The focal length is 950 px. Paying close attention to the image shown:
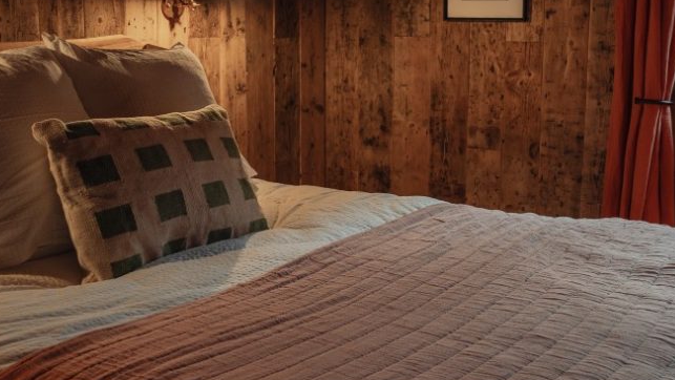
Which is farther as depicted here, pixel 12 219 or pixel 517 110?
pixel 517 110

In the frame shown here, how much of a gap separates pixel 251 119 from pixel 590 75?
4.38 feet

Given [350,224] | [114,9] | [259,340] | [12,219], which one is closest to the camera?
[259,340]

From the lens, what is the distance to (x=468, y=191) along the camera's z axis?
157 inches

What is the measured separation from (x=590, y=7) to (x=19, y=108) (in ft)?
7.52

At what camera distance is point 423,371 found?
1427 millimetres

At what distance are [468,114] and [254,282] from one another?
2269mm

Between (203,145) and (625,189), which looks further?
(625,189)

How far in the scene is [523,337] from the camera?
5.18ft

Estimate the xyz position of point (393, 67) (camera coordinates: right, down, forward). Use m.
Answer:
(0.23, -0.53, 4.07)

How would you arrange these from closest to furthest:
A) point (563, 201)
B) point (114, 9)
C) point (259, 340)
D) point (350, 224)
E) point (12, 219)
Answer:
1. point (259, 340)
2. point (12, 219)
3. point (350, 224)
4. point (114, 9)
5. point (563, 201)

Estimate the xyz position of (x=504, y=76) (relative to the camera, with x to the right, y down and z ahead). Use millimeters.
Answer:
(658, -455, 3809)

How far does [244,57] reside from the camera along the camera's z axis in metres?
3.79

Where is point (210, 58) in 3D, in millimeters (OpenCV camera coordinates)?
(-493, -510, 3622)

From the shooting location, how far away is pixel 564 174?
12.3 ft

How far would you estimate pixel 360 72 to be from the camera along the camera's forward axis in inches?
163

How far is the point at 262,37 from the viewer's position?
3.88 meters

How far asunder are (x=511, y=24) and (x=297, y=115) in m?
1.00

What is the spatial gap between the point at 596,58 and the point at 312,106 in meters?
1.24

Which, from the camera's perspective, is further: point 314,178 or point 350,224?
point 314,178

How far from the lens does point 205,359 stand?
1416 millimetres

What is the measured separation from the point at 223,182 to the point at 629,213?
71.0 inches

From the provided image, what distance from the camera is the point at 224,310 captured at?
65.0 inches
